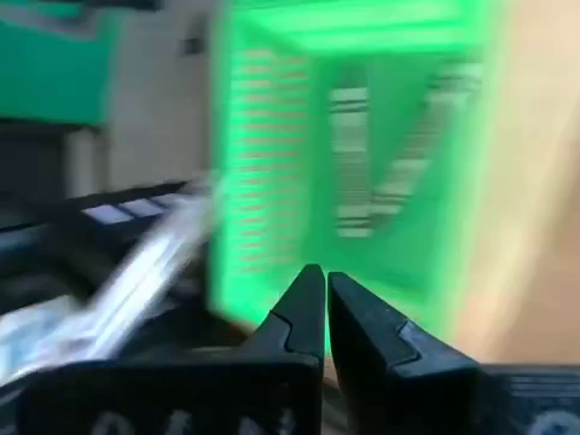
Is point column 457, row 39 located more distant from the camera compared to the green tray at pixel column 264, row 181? nope
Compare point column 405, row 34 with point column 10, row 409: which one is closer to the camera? point column 405, row 34
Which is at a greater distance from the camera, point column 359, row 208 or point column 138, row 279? point column 138, row 279
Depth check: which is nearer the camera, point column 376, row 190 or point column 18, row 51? point column 376, row 190
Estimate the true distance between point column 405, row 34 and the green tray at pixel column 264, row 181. approx. 99 mm
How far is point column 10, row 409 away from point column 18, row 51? approx. 1410 mm
